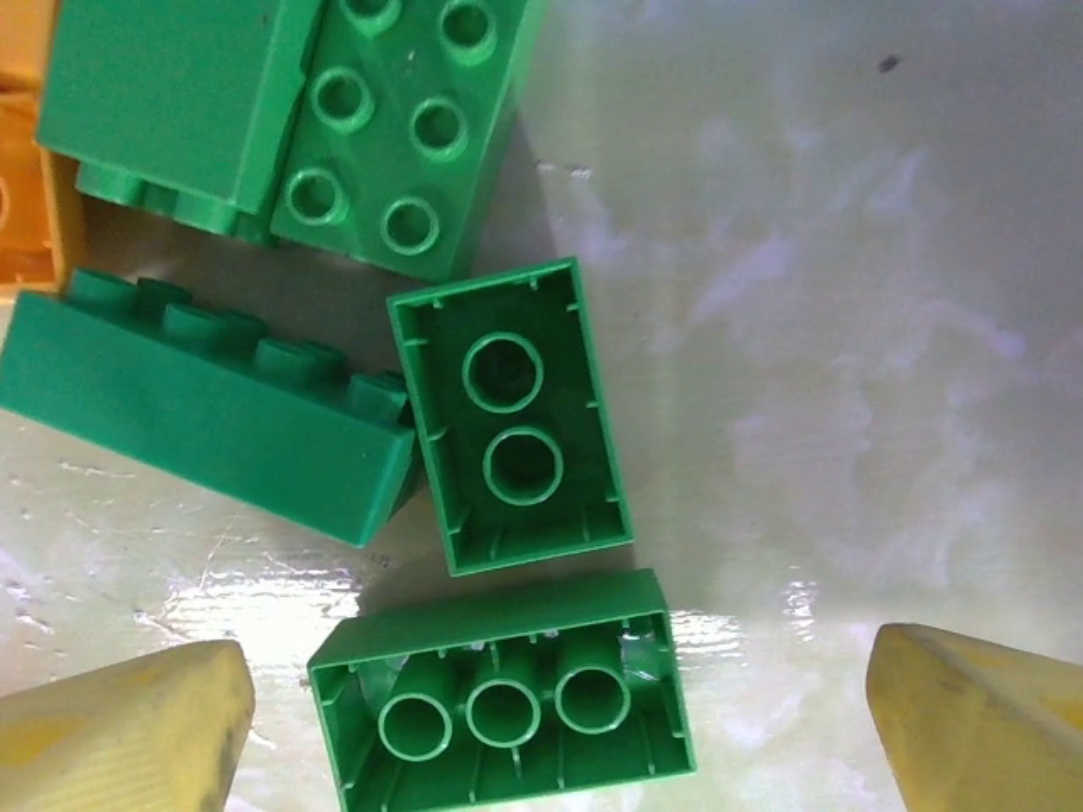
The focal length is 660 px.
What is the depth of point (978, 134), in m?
0.123
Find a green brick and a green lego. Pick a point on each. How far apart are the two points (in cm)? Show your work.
Green brick: at (494, 347), depth: about 11.4 cm
Green lego: at (181, 388), depth: about 10.1 cm
Difference across the image: about 4.8 cm
Depth difference = 11.4 - 10.1 = 1.3 cm
Total distance = sqrt(difference across the image^2 + depth difference^2) = sqrt(4.8^2 + 1.3^2) = 5.0 cm
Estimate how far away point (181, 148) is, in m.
0.097
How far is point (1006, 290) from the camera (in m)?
0.126
